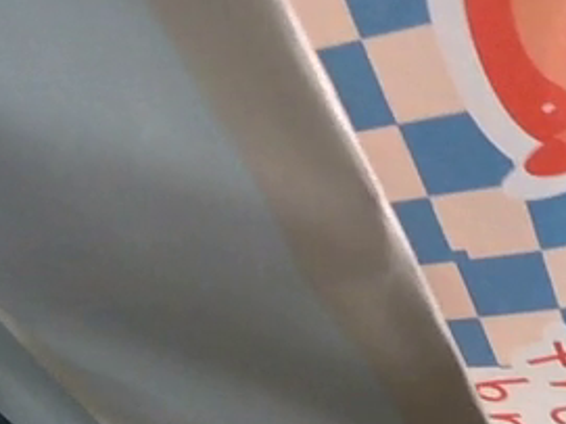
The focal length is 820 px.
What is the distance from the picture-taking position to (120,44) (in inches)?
4.15

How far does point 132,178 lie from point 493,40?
0.058 meters

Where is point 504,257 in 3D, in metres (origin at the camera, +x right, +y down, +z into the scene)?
(0.028, 0.006, 0.101)

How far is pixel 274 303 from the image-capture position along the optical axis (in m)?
0.125

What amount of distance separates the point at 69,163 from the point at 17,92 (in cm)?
1.2

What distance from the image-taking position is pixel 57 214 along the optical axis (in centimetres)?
13.5

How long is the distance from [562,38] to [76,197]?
78 mm

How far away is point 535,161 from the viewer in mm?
91

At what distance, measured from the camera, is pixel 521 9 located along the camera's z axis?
79 mm

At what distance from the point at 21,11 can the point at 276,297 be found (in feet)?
0.168

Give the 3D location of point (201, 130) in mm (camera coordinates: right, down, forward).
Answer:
(-10, -10, 108)

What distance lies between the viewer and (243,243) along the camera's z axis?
0.119 m

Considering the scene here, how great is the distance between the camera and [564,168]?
0.090m

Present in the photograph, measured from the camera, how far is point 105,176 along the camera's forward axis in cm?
12.3

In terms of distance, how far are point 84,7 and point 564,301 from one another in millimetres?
70

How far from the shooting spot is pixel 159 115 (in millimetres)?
110

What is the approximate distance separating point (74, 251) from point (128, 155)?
0.031 meters

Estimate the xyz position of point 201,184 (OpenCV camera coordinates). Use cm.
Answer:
(-1.1, -0.4, 11.5)
